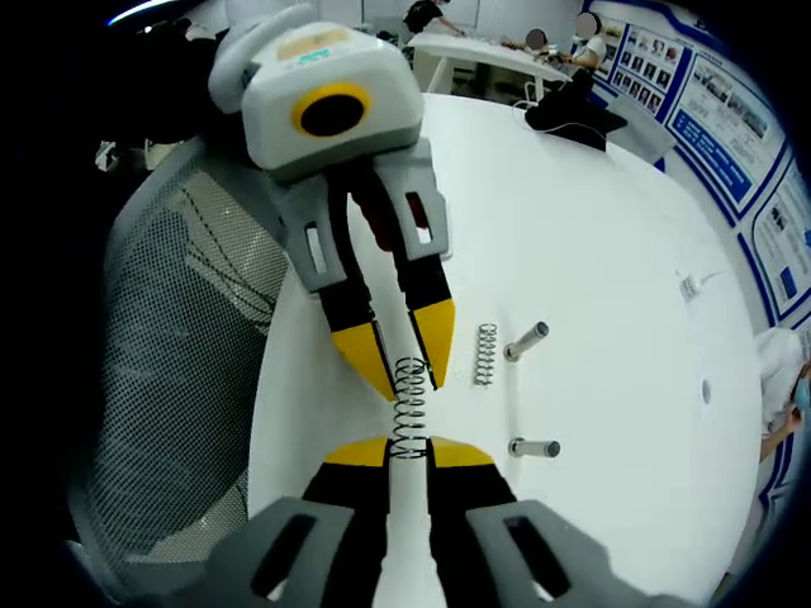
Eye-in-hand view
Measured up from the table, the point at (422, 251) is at 4.5 inches.
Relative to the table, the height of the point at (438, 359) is 3.4 inches.
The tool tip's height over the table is 2.8 inches.
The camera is 8.3 inches above the table.
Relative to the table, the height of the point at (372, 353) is 3.4 inches.
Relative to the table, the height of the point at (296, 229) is 4.8 inches.
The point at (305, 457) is 0.0 inches above the table.
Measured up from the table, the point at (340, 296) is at 4.0 inches.
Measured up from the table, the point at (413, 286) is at 4.1 inches.
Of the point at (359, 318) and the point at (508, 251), the point at (359, 318) is higher.
